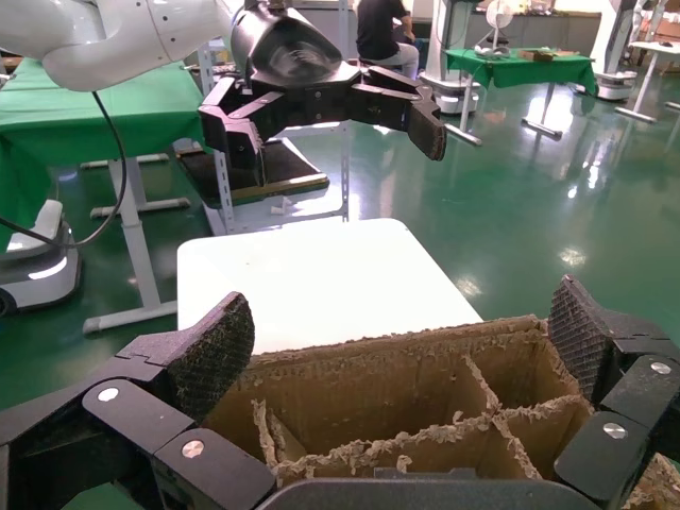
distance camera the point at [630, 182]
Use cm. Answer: The camera is 335.3 centimetres from the point at [630, 182].
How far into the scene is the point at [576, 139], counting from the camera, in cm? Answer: 411.9 centimetres from the camera.
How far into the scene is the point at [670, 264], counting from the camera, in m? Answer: Maybe 2.421 metres.
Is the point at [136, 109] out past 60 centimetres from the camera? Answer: Yes.
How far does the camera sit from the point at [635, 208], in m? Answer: Approximately 2.972 metres.
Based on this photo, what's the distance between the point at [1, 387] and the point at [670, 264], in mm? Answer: Roughly 3091 millimetres.
